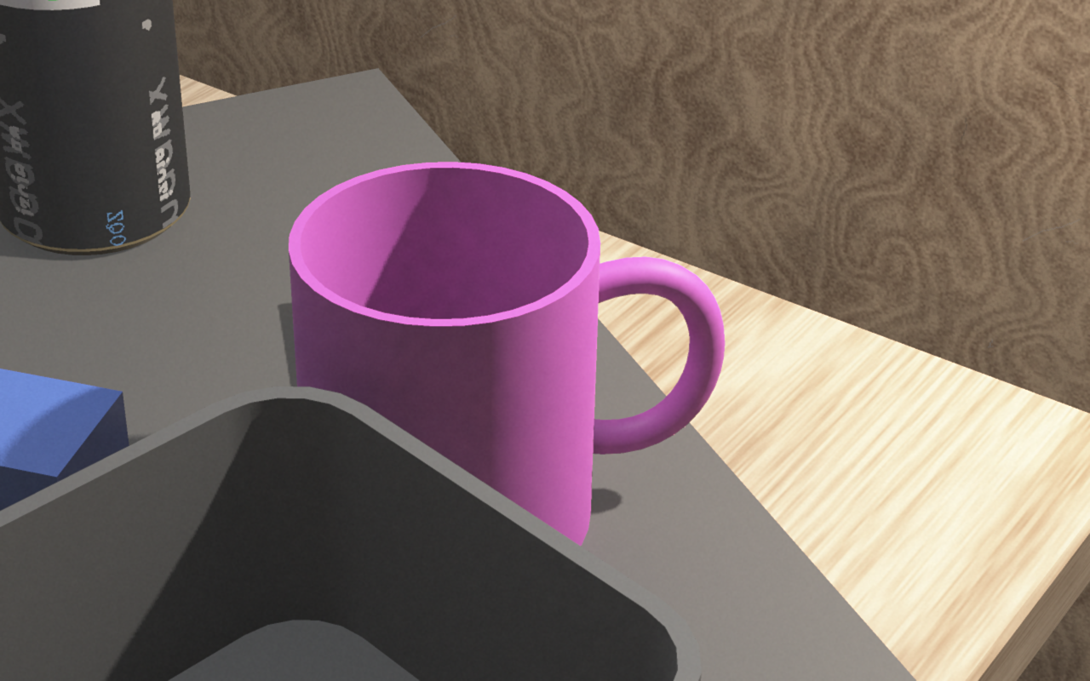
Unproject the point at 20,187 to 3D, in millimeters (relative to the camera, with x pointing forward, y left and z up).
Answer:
(688, 173, 50)

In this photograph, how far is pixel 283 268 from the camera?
2.287 feet

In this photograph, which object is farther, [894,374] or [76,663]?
[894,374]

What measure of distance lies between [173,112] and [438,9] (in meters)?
0.382

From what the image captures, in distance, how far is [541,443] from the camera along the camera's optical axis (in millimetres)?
540

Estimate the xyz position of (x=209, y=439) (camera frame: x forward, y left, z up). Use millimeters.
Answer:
(503, 81, -24)

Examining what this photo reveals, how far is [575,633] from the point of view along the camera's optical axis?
0.471 metres

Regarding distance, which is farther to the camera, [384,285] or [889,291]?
[889,291]

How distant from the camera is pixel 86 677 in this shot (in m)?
0.508

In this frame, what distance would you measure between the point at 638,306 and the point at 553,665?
219mm

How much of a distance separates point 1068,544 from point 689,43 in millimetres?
444

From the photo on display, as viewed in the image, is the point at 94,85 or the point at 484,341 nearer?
the point at 484,341

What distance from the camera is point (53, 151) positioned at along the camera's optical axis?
674 millimetres

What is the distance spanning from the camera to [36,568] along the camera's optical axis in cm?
48.0

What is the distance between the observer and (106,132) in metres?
0.674

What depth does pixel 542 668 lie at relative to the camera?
487 millimetres

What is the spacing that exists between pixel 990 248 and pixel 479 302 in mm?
400
